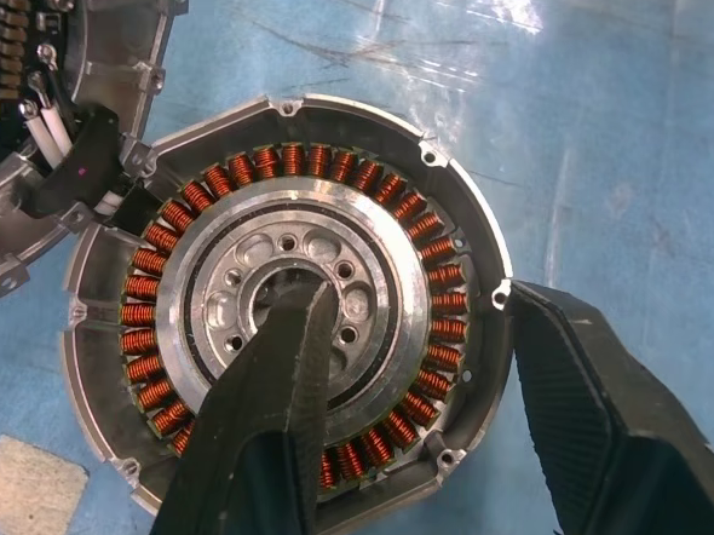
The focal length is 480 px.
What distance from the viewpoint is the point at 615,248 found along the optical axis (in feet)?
0.45

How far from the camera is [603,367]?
6.7 centimetres

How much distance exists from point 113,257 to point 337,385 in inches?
2.40

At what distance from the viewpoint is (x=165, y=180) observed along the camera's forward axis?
113 mm

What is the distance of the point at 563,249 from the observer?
13.8 centimetres

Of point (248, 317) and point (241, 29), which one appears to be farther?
point (241, 29)

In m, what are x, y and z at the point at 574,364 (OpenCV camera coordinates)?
(0.032, 0.015, 0.070)

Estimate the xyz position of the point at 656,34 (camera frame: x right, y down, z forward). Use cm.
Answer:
(10.2, -7.9, 15.8)

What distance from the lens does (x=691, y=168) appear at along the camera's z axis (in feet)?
0.48

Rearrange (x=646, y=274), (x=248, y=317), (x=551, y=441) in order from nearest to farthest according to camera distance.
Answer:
(x=551, y=441)
(x=248, y=317)
(x=646, y=274)

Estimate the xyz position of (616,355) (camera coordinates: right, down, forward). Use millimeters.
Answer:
(39, 13, 69)

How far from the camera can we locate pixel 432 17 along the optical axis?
0.520ft

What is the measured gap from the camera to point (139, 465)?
108 millimetres

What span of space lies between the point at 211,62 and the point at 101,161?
0.07 meters

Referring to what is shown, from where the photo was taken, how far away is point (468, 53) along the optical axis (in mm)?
155

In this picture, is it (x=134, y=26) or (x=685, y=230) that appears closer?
(x=134, y=26)

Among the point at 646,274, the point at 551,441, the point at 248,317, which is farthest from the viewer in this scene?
the point at 646,274

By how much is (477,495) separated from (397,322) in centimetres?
5.1

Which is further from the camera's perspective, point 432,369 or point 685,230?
point 685,230

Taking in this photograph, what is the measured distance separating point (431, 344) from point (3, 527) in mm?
112

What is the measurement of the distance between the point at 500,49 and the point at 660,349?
0.10m

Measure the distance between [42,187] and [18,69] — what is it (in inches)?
0.84

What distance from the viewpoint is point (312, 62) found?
0.498ft
